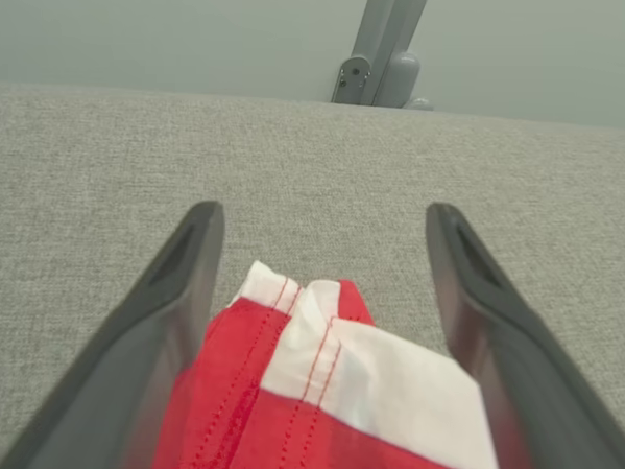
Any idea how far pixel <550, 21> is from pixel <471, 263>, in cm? 57.9
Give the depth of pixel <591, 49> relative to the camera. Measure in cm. 59.1
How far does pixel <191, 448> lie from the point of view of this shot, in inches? 5.1
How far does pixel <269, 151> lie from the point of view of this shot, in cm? 21.5
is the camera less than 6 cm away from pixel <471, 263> no
